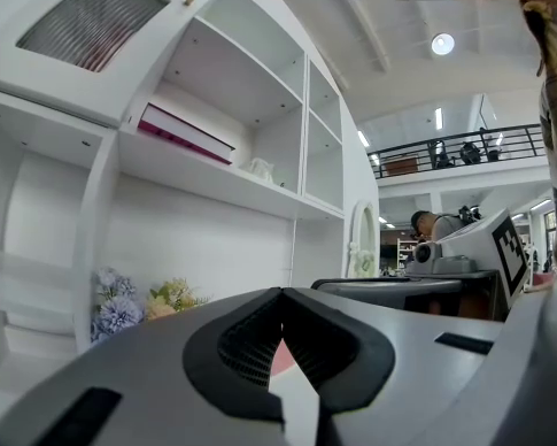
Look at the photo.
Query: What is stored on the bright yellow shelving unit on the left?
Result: The shelving unit is white, not yellow, and it holds a flat white item with dark pink edges and a small whitish object.
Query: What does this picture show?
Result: It shows a low, wide-angle view past a black gripper toward a white shelving unit with flowers, with a high-ceilinged room, a railed upper level and a person in the background.
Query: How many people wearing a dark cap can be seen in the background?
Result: There is one person wearing a dark cap.
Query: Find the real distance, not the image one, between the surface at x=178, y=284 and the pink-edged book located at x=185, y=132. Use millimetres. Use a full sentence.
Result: The direct distance between the surface at x=178, y=284 and the pink-edged book located at x=185, y=132 works out to 350 mm.
